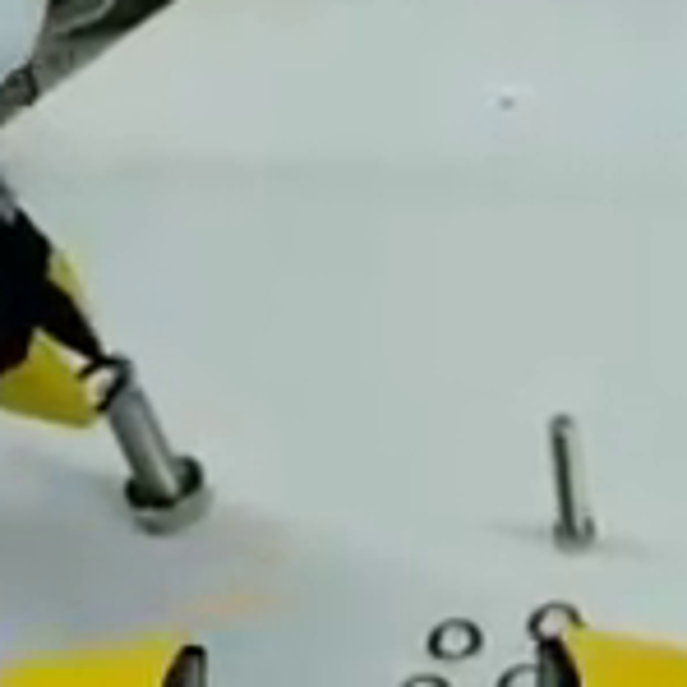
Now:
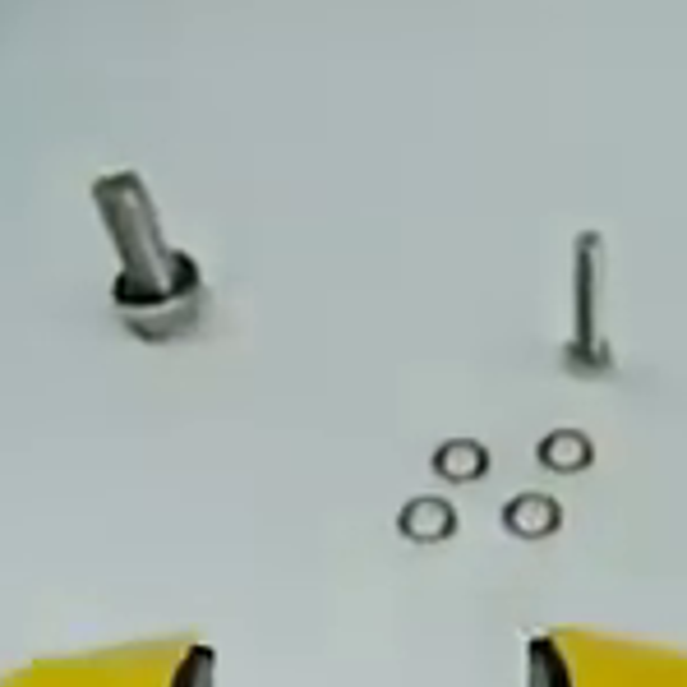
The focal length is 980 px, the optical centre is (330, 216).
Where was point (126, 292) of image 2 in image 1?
[136, 496]
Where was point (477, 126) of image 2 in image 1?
[460, 317]
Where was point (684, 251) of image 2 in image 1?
[664, 419]
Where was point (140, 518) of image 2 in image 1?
out of view
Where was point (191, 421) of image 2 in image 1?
[197, 613]
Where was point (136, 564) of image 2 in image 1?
out of view
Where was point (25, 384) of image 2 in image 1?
[37, 583]
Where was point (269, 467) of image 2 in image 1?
[273, 653]
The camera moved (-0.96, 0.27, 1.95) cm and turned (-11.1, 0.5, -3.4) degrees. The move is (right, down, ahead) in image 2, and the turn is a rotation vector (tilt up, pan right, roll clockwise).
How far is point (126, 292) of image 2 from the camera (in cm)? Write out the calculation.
Same point in image 1: (136, 496)
Lens distortion: too large to triangulate
Estimated depth ≈ 38.1 cm
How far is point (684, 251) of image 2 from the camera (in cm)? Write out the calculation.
Same point in image 1: (664, 419)
Lens distortion: too large to triangulate
Estimated depth ≈ 36.8 cm
